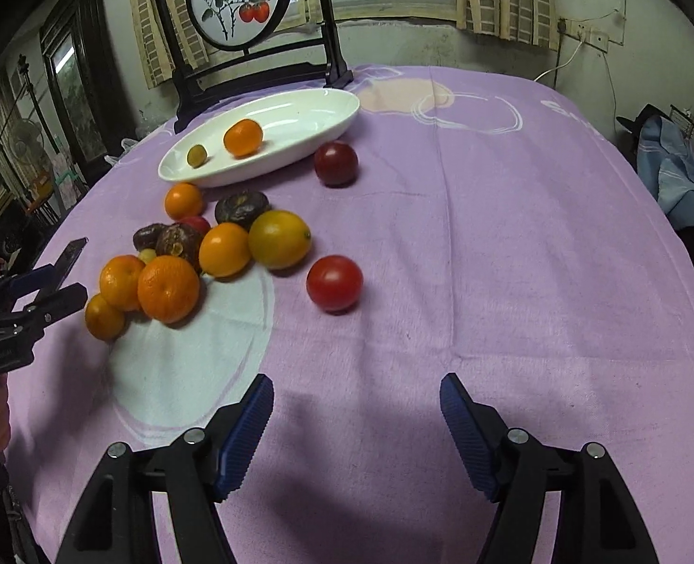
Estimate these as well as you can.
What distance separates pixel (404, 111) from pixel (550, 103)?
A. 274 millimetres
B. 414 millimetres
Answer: A
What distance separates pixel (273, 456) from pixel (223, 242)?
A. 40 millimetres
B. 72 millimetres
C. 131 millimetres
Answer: C
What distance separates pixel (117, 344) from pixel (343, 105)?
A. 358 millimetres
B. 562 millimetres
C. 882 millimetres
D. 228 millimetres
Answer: A
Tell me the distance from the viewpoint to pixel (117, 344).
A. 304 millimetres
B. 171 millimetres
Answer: B
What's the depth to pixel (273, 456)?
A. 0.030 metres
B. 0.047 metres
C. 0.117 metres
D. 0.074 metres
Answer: C
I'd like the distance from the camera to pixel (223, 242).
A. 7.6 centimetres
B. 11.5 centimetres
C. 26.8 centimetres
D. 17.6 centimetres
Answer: D
